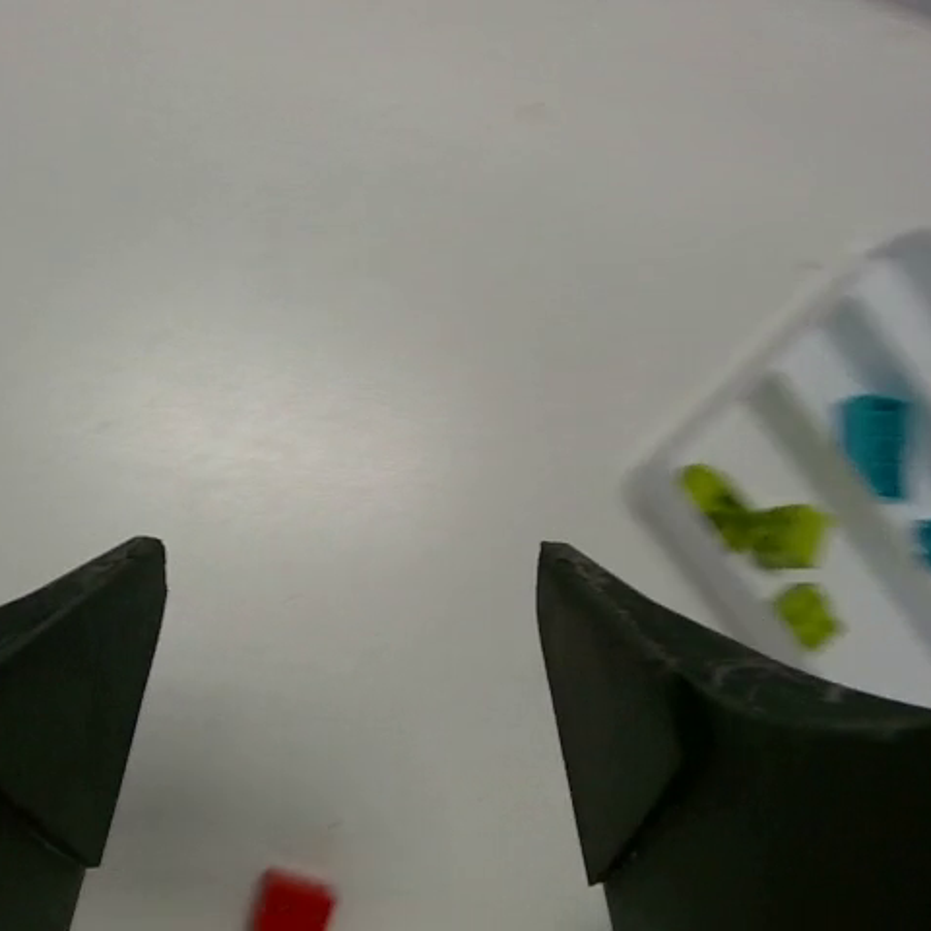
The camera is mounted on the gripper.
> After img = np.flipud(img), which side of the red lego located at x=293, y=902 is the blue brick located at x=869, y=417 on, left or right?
right
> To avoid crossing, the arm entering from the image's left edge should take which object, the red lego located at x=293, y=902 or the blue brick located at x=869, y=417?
the red lego
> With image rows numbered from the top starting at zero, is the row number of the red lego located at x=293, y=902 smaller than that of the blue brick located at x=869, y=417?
no
